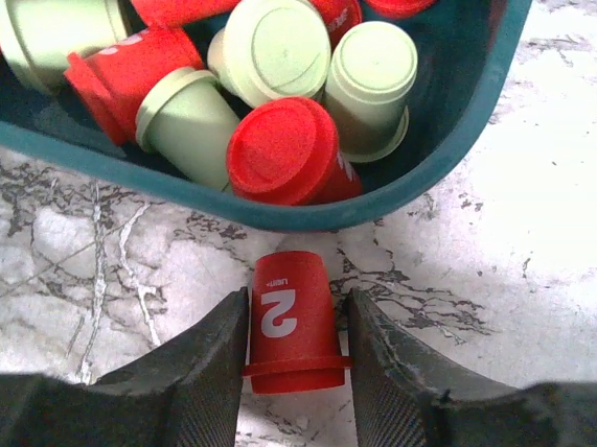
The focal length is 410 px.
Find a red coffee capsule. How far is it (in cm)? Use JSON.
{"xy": [296, 352], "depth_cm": 11.8}
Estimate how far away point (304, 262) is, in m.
0.135
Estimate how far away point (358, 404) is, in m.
0.106
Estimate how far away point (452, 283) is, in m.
0.152
